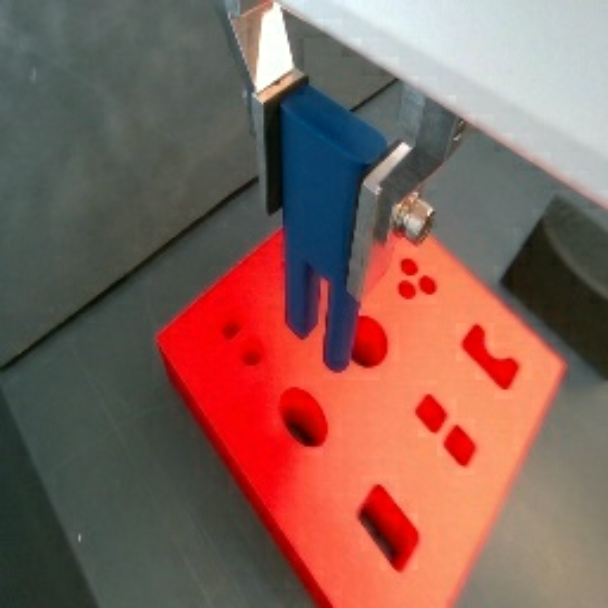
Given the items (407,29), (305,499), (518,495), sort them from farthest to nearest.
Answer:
(518,495), (305,499), (407,29)

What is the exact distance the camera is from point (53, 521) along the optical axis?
0.852ft

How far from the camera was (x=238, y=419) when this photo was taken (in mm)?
253

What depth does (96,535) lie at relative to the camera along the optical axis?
0.259 m

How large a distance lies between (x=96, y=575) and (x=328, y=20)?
0.286 metres

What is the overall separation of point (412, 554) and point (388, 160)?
19.2 cm

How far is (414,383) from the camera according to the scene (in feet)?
0.906

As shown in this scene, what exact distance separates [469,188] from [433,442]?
0.293 meters

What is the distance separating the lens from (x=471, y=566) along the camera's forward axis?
0.897 feet

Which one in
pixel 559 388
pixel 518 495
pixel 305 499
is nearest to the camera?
pixel 305 499

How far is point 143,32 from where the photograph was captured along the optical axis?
337 mm

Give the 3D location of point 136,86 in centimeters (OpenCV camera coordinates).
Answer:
(-14.8, -15.2, 34.0)

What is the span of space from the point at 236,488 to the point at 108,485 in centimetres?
9.5

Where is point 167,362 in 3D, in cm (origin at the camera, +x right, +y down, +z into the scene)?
(-9.6, 3.1, 27.7)

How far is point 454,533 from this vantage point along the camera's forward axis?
0.233 metres

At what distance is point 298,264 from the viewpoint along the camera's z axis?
164 mm

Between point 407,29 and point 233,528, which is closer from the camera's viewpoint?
point 407,29

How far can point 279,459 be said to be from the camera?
24.4cm

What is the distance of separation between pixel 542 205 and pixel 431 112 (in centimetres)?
45.2

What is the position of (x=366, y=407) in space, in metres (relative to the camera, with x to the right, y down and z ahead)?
(0.050, 0.054, 0.265)

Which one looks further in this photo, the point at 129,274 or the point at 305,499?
the point at 129,274

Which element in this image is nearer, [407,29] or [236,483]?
[407,29]
